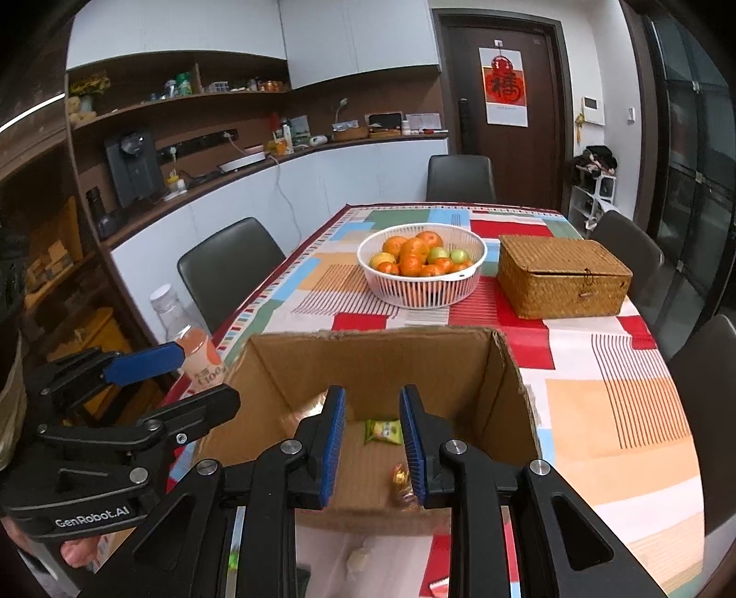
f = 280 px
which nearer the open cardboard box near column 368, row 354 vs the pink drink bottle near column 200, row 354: The open cardboard box.
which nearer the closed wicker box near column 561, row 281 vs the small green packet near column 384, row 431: The small green packet.
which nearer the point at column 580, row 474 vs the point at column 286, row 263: The point at column 580, row 474.
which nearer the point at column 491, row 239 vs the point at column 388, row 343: The point at column 388, row 343.
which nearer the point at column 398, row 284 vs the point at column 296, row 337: The point at column 296, row 337.
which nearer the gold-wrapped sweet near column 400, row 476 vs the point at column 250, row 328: The gold-wrapped sweet near column 400, row 476.
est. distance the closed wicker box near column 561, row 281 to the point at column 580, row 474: 0.300 m.
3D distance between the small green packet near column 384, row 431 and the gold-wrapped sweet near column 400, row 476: 0.059 m.
